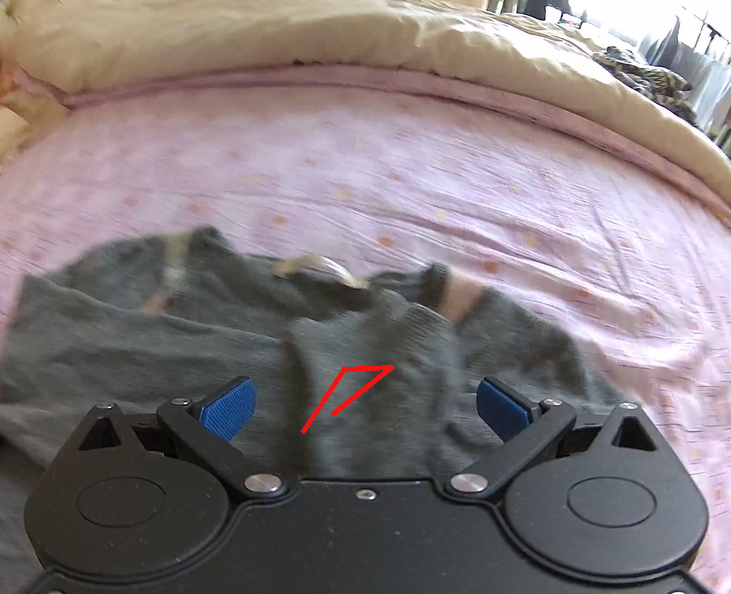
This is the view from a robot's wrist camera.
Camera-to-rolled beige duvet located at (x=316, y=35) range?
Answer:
39.3 cm
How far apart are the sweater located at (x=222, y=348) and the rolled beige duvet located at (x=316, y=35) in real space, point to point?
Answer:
45.0 cm
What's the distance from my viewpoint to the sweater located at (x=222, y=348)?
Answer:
19.2 cm
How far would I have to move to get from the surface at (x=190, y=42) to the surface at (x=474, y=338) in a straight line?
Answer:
57.6 cm
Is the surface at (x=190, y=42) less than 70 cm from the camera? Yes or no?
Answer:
yes
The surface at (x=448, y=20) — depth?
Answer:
41.8 cm
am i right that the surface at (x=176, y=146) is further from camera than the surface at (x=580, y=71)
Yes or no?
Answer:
no
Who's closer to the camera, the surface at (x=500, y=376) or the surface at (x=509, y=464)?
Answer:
the surface at (x=509, y=464)
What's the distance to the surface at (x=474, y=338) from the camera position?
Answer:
20.6 cm
